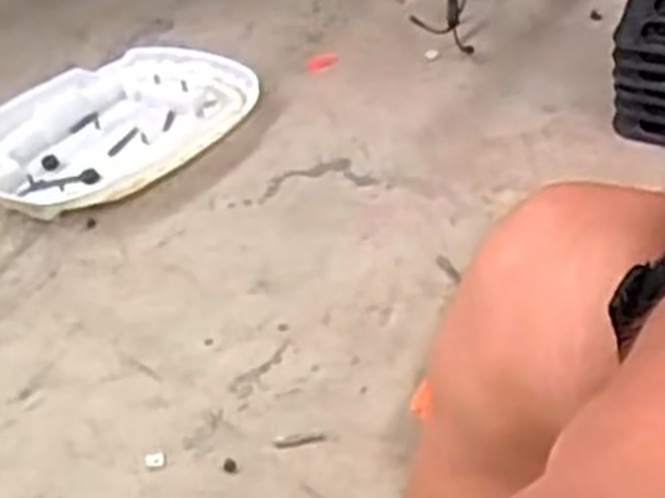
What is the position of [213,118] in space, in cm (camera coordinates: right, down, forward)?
(-14.4, -15.9, 128.1)

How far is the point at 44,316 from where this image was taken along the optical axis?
1.05 metres

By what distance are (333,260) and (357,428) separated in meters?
0.22

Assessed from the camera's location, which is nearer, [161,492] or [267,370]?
[161,492]

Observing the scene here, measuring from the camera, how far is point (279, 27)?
146.2 cm

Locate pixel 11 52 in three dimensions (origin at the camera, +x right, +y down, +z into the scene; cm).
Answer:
(-44.4, -27.3, 149.8)

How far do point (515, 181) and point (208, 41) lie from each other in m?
0.55

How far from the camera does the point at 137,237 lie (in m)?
1.14

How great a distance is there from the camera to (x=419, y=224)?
1077mm

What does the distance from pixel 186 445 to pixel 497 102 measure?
1.998ft

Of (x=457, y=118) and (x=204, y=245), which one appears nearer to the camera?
(x=204, y=245)

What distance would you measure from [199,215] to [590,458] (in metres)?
1.00

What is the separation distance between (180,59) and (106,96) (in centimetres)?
11.3

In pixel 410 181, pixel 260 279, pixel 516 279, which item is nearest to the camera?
pixel 516 279

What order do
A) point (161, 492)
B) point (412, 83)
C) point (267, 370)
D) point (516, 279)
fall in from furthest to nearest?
1. point (412, 83)
2. point (267, 370)
3. point (161, 492)
4. point (516, 279)

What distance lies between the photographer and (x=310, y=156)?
3.955 feet

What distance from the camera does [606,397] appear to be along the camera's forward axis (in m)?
0.19

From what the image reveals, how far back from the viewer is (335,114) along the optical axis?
49.74 inches

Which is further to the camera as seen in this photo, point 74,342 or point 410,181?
point 410,181

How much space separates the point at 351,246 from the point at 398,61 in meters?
0.41

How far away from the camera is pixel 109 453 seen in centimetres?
88.6

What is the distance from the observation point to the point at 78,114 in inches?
51.47

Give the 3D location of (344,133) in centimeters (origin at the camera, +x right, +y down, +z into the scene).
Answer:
(1.5, -13.8, 123.5)
